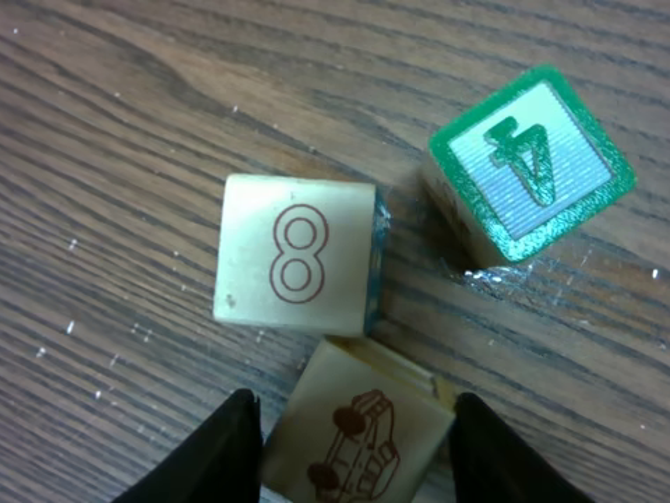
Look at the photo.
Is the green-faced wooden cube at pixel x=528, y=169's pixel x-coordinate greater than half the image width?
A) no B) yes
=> B
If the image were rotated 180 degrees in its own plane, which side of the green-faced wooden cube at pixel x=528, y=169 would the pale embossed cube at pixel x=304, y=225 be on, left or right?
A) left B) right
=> B
